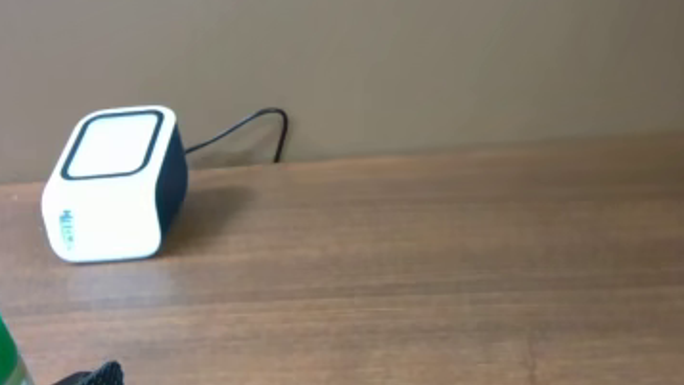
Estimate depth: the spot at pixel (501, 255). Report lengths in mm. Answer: 448 mm.
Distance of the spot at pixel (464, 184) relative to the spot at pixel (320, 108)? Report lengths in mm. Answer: 167 mm.
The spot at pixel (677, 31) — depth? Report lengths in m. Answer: 0.550 m.
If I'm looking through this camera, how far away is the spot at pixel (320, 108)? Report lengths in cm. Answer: 62.4 cm.
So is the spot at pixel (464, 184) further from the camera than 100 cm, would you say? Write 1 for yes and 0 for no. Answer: 0
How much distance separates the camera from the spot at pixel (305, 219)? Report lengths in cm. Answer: 53.5 cm.
